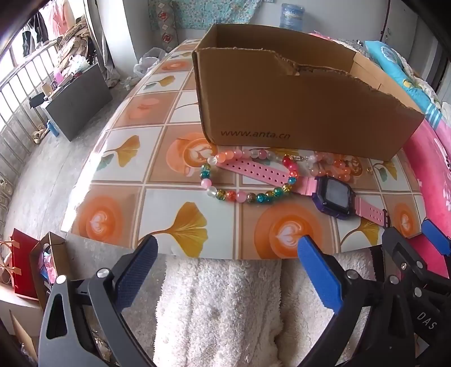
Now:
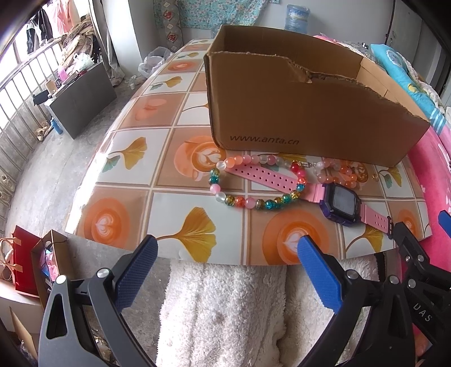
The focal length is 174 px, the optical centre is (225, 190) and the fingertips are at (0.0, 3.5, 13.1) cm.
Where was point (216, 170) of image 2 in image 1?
[207, 165]
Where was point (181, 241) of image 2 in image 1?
[173, 236]
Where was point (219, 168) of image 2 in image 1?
[210, 164]
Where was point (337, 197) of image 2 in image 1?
[330, 190]
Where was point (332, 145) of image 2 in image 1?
[326, 139]
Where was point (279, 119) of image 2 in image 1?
[268, 113]
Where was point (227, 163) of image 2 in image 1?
[218, 158]
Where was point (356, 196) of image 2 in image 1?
[350, 189]
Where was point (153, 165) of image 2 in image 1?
[146, 162]
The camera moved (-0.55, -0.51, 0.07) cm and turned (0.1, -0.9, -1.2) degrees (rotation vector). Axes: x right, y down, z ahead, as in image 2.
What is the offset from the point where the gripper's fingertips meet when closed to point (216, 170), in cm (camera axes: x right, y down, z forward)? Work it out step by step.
In image 1: (207, 165)
Lens distortion: small
With the camera's turn undone = (207, 165) rotated by (-0.1, 0.9, 1.2) degrees = (210, 165)
Disparity in x = 210 - 216 = -6 px, too small to triangulate
Estimated depth: about 17.4 cm
Right of the camera = (x - centre x) * depth / focal length = (216 - 225) * 17.4 / 174 = -0.9 cm
Down from the camera = (y - centre y) * depth / focal length = (170 - 190) * 17.4 / 174 = -2.0 cm
Offset = (right, down, depth) - fingertips = (-0.9, -2.0, 17.4) - (0.0, 3.5, 13.1) = (-0.9, -5.5, 4.3) cm
Between the fingers? no
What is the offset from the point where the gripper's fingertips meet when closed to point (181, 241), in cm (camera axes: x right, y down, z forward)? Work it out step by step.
In image 1: (173, 236)
Lens distortion: small
With the camera's turn undone = (173, 236) rotated by (-0.1, 0.9, 1.2) degrees = (175, 235)
Disparity in x = 175 - 181 = -6 px, too small to triangulate
Estimated depth: about 15.0 cm
Right of the camera: about -4.0 cm
Down from the camera: about 4.7 cm
Offset = (right, down, depth) - fingertips = (-4.0, 4.7, 15.0) - (0.0, 3.5, 13.1) = (-4.0, 1.2, 1.9) cm
Between the fingers? no
